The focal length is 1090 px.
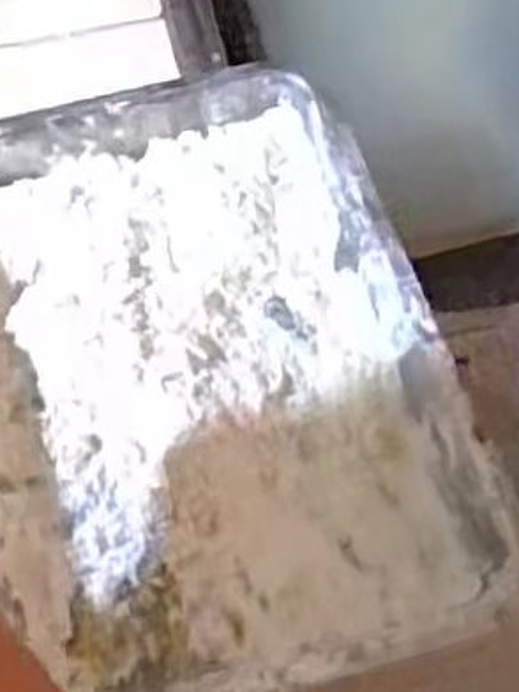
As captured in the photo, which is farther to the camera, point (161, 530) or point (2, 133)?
point (2, 133)

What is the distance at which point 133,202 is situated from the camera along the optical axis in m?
0.654

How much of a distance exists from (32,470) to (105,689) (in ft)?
0.388

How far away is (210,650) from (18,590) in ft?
0.328

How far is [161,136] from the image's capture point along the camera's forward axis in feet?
2.186

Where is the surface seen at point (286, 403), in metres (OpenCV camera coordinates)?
(0.015, 0.031, 0.591)

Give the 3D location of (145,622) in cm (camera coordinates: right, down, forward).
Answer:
(-5.6, 13.6, 54.3)

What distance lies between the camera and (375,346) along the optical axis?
1.965ft

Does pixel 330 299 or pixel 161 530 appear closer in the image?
pixel 161 530

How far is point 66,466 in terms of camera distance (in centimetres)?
57.6

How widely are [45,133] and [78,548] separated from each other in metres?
0.248

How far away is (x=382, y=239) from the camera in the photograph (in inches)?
23.74

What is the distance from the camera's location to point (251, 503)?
0.573 meters

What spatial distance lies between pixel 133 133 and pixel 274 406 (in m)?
0.197

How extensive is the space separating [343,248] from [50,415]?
0.191 m

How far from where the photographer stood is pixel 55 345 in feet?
1.988

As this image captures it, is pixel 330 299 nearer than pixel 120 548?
No

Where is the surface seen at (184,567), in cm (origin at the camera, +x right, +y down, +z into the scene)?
(-3.8, 11.2, 55.9)

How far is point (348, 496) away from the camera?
57.9 cm

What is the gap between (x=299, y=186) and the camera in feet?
2.164

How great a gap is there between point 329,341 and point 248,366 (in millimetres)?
50
